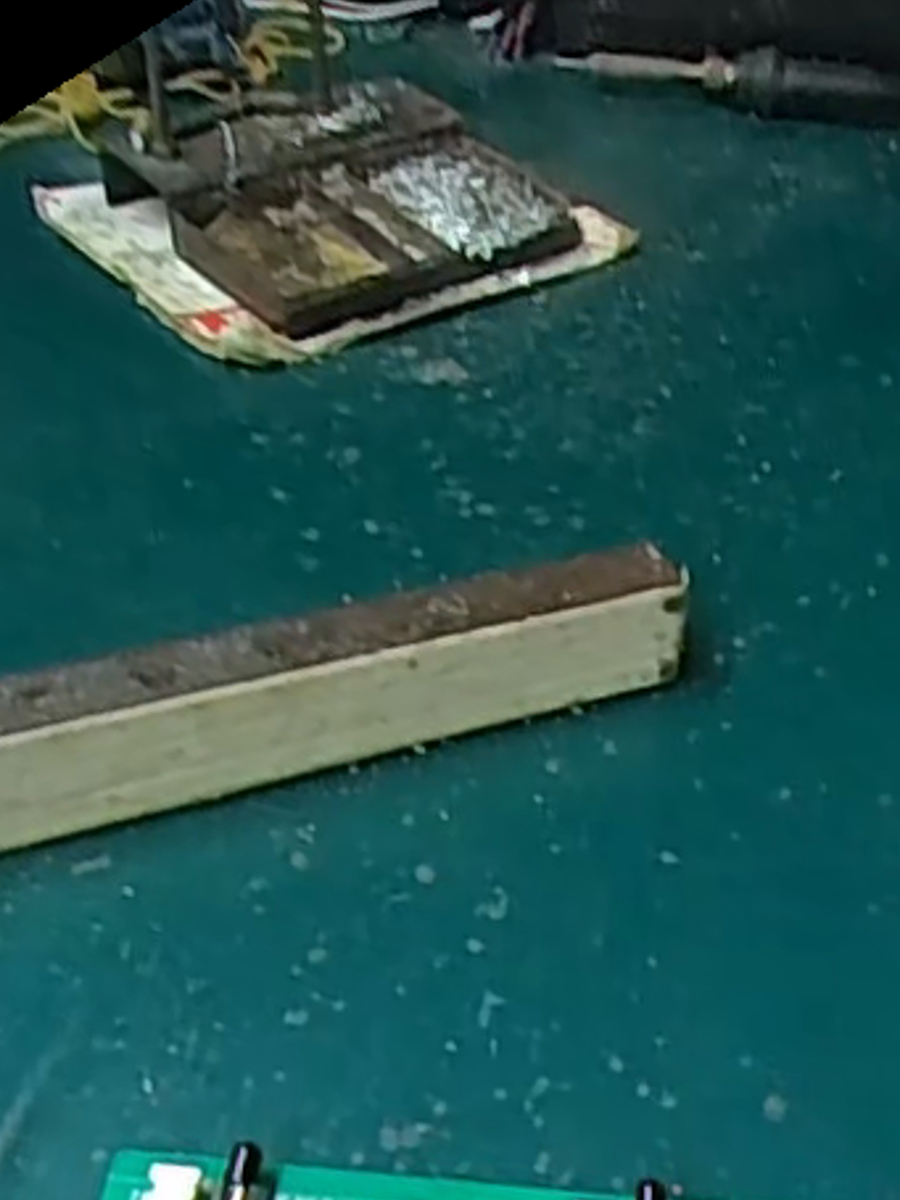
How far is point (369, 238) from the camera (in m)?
0.447
